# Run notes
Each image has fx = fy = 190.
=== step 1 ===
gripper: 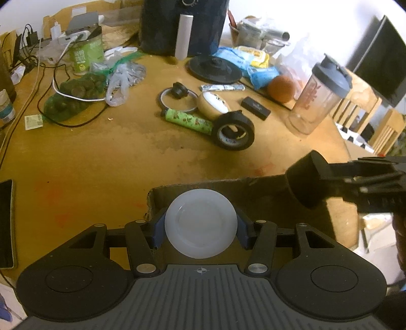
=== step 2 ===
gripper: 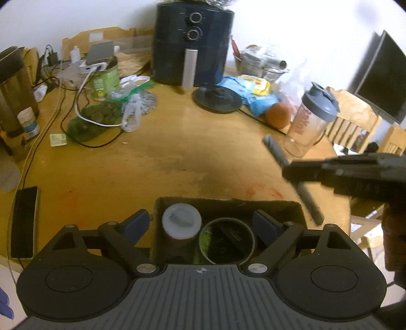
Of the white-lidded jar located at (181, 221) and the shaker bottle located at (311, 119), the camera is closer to the white-lidded jar.
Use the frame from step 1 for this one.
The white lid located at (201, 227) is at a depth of 12.6 centimetres.
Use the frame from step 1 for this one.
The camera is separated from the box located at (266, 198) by 28.8 centimetres.
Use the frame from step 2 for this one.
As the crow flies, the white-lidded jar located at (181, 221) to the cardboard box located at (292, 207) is 18.5 centimetres.
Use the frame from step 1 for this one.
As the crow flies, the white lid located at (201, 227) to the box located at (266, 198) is 19.3 centimetres.
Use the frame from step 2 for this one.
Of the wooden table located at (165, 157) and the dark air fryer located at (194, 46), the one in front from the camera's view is the wooden table.
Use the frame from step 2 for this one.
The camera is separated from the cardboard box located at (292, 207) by 29.0 centimetres.
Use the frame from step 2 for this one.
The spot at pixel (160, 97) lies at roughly 53.5 centimetres from the camera.
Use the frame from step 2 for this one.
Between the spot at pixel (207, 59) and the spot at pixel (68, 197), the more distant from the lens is the spot at pixel (207, 59).
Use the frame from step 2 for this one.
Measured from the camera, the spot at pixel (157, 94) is 54.4 centimetres away.
